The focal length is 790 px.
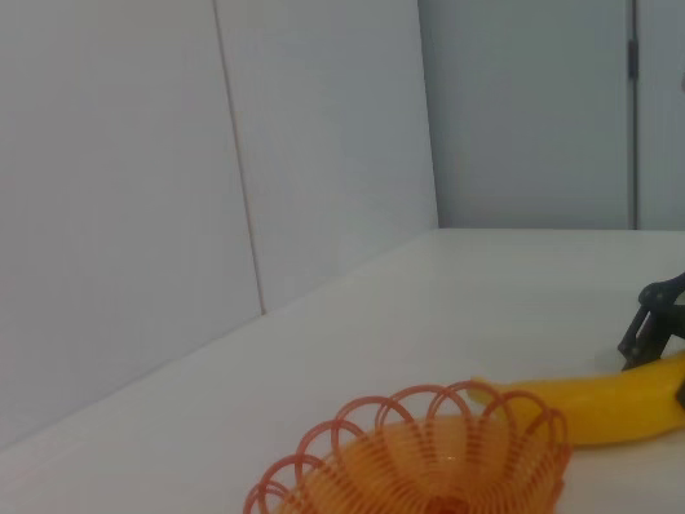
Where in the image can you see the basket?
[414,490]

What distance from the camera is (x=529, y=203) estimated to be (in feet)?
3.172

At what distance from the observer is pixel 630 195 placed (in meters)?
0.907

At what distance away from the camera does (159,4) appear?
0.612 metres

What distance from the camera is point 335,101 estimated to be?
814 millimetres

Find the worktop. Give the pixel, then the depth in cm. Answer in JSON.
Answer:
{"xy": [450, 293], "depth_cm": 74.5}

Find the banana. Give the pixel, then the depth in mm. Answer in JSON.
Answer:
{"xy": [604, 410], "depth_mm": 433}

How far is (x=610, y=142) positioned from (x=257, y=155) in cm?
42.5

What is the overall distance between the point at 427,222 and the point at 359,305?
0.284 meters

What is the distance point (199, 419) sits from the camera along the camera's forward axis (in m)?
0.541

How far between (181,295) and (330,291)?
0.636 ft

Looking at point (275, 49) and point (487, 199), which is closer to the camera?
point (275, 49)

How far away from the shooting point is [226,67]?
67.6cm

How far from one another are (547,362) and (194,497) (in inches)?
10.43

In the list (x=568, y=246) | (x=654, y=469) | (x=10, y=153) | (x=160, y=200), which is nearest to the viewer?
(x=654, y=469)

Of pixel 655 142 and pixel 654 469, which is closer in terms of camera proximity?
pixel 654 469

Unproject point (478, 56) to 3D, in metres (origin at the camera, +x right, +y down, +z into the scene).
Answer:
(0.163, -0.241, 0.947)

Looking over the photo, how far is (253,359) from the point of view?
2.095ft

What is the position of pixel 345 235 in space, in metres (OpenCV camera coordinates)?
(0.003, -0.023, 0.845)

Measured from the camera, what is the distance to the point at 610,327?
614 millimetres
